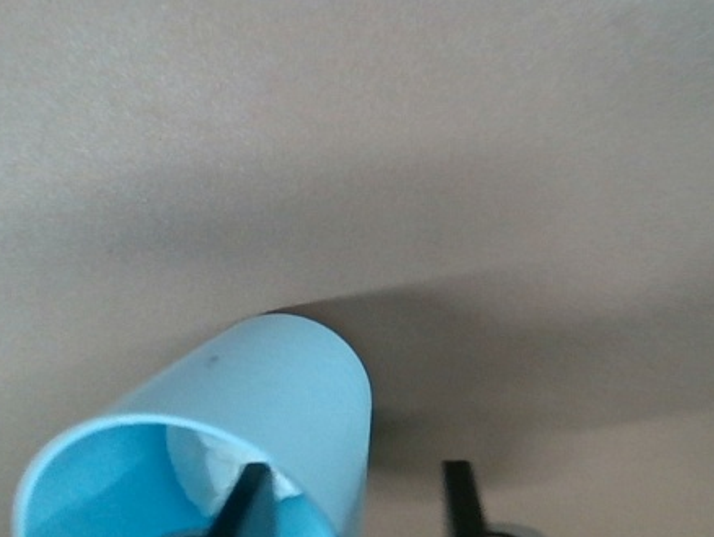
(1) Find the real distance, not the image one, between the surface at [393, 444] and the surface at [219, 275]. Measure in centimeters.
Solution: About 8.0 cm.
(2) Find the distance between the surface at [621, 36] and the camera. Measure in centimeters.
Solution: About 16.2 cm.
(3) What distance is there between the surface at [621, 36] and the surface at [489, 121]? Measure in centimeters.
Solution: About 4.1 cm.
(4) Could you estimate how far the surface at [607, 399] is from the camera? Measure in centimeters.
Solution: About 19.4 cm.
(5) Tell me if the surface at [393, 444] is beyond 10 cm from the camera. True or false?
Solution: True.
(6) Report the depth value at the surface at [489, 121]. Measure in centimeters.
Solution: About 17.5 cm.
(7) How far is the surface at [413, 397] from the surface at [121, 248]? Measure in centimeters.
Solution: About 10.4 cm.
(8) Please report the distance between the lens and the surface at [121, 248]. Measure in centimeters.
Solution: About 20.4 cm.
